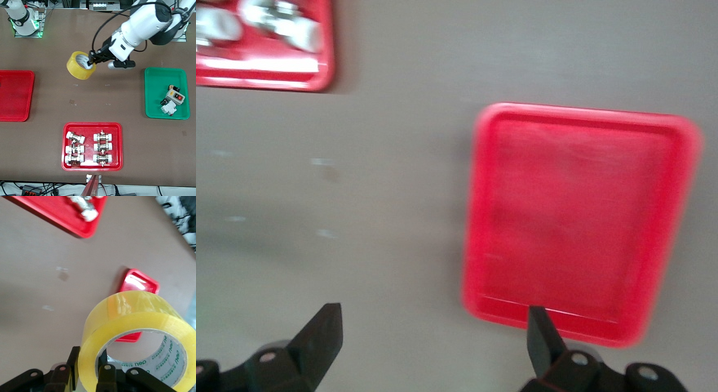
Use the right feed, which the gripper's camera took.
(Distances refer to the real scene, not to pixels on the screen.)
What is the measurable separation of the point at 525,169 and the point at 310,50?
0.35 metres

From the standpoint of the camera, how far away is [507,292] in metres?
0.51

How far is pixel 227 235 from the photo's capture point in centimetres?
63.4

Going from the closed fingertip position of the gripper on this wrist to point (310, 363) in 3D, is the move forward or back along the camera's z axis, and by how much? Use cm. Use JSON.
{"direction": "back", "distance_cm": 4.6}

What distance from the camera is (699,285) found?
436 mm

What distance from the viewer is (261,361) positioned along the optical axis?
0.336 ft

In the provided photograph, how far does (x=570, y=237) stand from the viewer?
0.46 m

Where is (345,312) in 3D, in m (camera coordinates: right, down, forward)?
(-0.222, 0.225, 0.614)

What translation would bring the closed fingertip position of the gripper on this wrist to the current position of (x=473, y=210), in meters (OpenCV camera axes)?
(0.031, -0.041, 0.291)

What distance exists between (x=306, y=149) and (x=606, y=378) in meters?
0.55

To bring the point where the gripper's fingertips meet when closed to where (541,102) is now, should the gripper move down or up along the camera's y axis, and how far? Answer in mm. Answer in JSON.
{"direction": "up", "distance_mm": 186}

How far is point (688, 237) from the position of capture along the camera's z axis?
42.1 cm

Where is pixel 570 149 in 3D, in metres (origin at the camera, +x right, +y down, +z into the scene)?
(0.151, -0.064, 0.426)

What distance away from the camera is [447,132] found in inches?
18.23

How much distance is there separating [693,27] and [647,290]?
33.4cm

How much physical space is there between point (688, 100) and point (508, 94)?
8.54 inches

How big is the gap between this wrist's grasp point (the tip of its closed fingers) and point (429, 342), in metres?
0.47

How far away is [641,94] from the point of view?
1.275 feet

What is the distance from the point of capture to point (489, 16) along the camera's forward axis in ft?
1.33

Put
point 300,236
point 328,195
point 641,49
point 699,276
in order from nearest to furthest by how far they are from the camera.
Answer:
point 641,49, point 699,276, point 328,195, point 300,236

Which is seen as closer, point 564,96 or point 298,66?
point 564,96

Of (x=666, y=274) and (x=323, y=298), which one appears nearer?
(x=666, y=274)

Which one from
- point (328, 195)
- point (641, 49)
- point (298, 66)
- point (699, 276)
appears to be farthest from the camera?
point (328, 195)

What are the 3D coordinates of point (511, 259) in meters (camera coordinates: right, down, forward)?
(0.082, 0.098, 0.494)

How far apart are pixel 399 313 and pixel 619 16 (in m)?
0.56

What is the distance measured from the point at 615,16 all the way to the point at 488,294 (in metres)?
0.43

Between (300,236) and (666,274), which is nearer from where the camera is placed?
(666,274)
